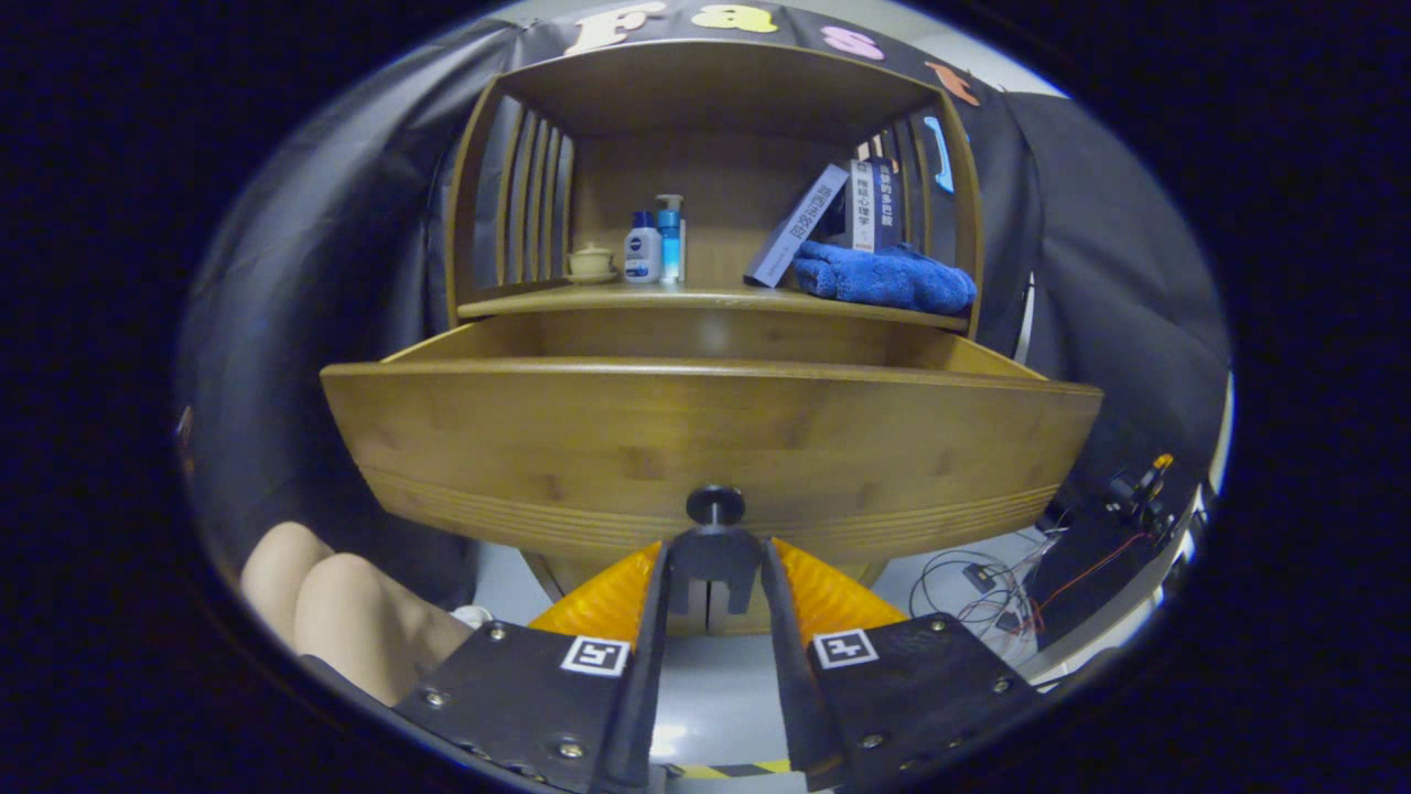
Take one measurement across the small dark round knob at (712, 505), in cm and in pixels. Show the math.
Actual span ≈ 2.8 cm
Endpoints: (686, 505), (744, 505)
Span in pixels = 744 − 686 = 58 px
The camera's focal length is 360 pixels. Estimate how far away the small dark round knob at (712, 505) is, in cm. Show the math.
Distance = focal length × actual span / span in pixels = 360 × 2.8 / 58 = 17.4 cm
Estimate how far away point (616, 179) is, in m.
0.525
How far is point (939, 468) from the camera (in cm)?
16.9
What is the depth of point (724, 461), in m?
0.166
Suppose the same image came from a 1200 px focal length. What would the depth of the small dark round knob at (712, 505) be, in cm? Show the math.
Distance = focal length × actual span / span in pixels = 1200 × 2.8 / 58 = 57.9 cm
